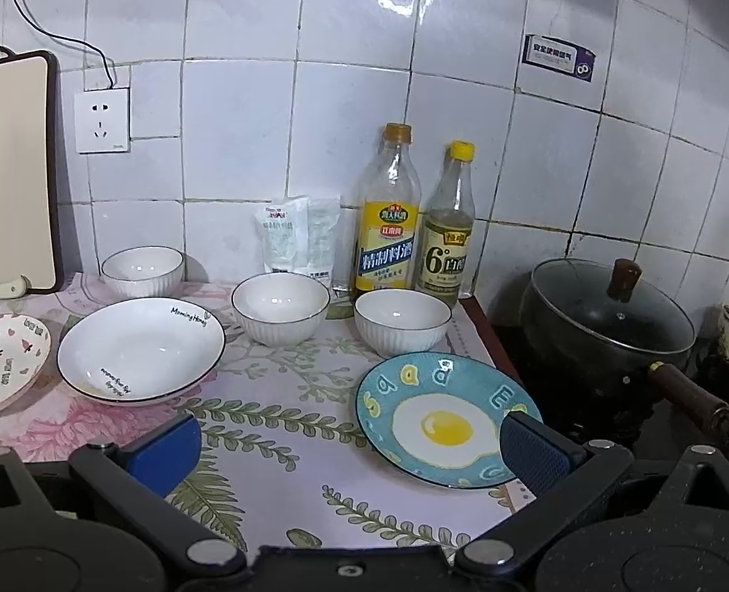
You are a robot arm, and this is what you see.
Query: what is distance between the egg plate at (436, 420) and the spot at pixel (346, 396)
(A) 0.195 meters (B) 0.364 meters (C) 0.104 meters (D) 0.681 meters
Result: (C) 0.104 meters
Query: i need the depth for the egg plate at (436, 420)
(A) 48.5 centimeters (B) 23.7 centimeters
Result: (A) 48.5 centimeters
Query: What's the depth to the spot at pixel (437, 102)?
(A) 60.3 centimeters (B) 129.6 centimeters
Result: (A) 60.3 centimeters
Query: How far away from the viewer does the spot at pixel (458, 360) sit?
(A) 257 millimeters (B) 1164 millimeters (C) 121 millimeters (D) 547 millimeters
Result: (D) 547 millimeters
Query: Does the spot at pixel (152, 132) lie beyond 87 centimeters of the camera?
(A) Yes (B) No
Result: (B) No
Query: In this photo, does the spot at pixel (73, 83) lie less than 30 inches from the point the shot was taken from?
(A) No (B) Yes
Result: (B) Yes
